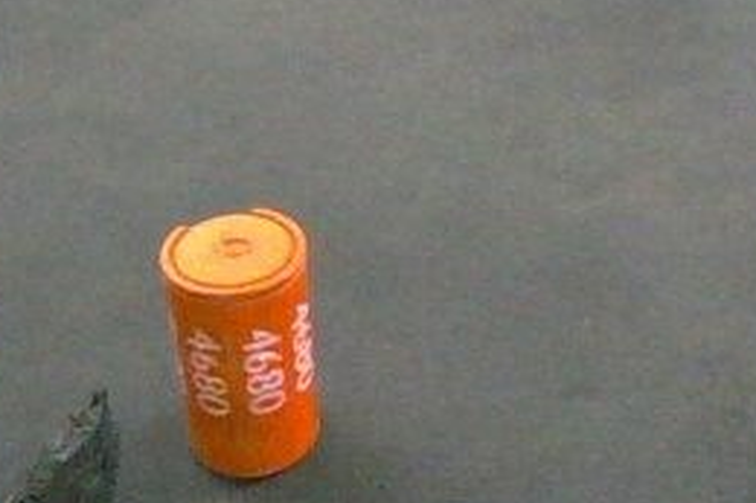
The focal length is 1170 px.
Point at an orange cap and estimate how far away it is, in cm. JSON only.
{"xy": [242, 347], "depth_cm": 35.6}
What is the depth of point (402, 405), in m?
0.42
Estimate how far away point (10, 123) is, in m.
0.60
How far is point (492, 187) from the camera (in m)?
0.55
